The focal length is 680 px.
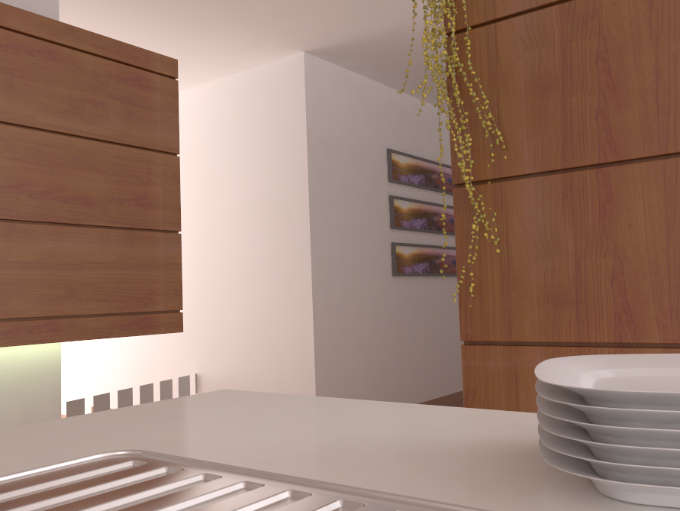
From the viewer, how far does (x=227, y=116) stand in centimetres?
470

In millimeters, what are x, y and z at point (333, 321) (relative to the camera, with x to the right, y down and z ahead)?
(-40, 428, 4374)

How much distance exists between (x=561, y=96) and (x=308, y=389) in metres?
2.97

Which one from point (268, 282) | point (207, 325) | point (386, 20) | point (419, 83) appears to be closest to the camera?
point (386, 20)

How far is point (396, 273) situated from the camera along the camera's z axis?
500cm

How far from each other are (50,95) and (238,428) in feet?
7.08

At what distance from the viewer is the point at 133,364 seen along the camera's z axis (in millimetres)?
5250

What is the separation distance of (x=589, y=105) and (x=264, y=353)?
3233mm

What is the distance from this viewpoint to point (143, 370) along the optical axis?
518 cm

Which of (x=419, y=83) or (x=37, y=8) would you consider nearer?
(x=37, y=8)

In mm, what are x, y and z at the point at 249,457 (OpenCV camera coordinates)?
(-76, 167, 564)

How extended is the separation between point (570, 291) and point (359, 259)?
123 inches

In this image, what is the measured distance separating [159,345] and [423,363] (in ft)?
6.61

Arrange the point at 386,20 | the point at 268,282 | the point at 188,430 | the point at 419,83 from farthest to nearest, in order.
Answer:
the point at 419,83, the point at 268,282, the point at 386,20, the point at 188,430

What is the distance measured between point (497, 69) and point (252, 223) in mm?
3027

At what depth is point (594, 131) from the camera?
1540 mm

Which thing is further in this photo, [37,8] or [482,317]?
[37,8]

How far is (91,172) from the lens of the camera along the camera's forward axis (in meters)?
2.58

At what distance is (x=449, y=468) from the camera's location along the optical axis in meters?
0.51

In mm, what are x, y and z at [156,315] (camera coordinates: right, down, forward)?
(-761, 246, 2788)

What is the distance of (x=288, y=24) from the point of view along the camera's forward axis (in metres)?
3.87

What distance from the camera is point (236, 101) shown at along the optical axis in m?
4.65
